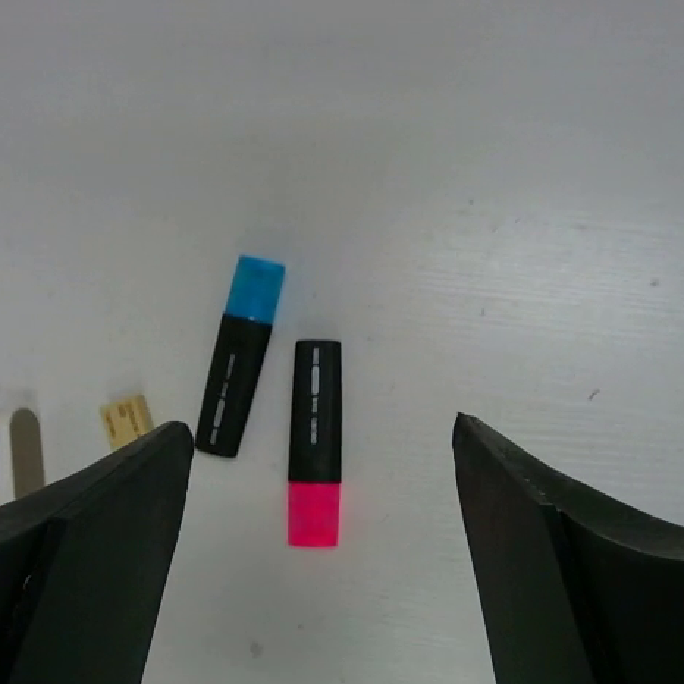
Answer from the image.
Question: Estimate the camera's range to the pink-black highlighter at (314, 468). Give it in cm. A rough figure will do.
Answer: 29 cm.

